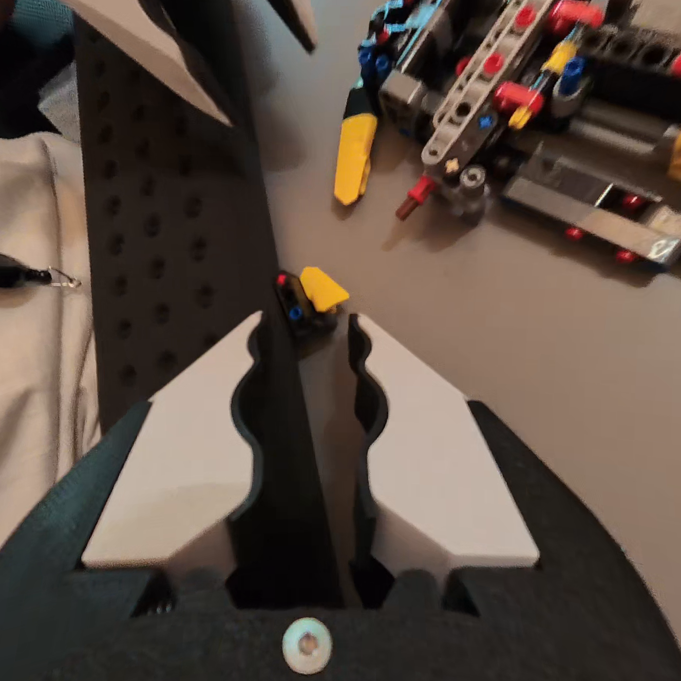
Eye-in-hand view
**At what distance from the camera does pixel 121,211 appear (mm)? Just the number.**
194

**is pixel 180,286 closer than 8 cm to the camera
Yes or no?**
no

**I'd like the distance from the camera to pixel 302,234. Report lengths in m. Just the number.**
0.183

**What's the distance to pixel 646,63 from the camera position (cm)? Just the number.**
12.1

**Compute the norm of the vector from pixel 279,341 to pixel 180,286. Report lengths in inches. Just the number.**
2.0

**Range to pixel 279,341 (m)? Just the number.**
0.161

